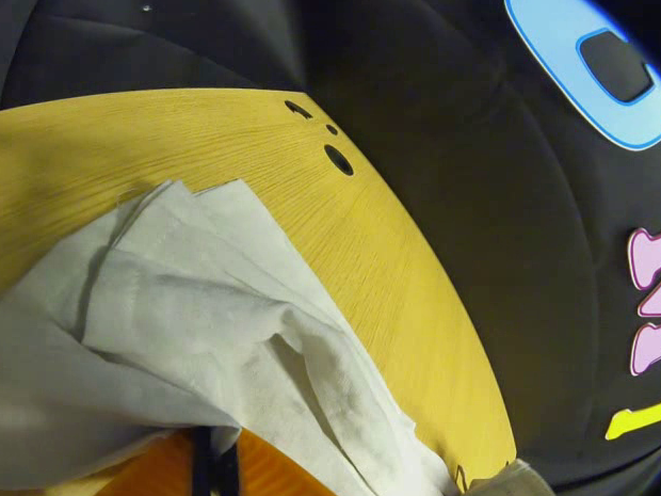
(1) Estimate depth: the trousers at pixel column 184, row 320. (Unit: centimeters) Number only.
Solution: 13.4
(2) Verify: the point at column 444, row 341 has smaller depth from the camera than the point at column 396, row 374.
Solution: nope
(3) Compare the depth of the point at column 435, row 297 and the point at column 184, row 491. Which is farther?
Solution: point at column 435, row 297
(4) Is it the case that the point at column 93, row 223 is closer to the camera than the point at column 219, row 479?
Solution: nope
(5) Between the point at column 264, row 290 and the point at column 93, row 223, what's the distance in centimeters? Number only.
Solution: 10.2
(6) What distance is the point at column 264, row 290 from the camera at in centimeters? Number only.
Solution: 18.9
